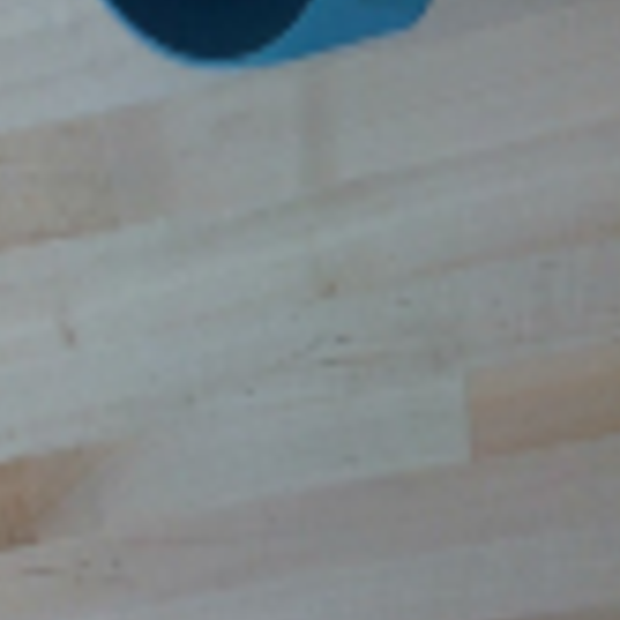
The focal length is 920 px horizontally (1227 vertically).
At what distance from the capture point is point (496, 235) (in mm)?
367

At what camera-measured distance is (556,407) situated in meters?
0.40

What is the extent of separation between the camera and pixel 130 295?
372mm

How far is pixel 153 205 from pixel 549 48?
155 millimetres

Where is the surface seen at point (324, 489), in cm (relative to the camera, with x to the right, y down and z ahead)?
(0.7, 6.0, 41.1)

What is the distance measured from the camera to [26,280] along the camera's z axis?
368 mm

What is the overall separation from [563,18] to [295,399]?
15.6cm

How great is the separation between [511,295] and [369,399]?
0.07m

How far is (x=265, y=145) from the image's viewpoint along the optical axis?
1.150 feet

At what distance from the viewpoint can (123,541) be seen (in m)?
0.42

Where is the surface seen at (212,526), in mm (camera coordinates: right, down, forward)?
(-44, 73, 416)

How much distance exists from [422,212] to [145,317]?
116 millimetres

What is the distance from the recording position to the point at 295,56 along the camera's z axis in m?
0.23

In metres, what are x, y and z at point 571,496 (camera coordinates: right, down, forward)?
(0.115, 0.062, 0.415)

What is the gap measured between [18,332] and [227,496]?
105 mm

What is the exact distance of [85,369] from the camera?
1.262 ft

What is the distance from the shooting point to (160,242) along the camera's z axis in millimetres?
364

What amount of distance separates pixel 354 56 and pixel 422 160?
41 mm
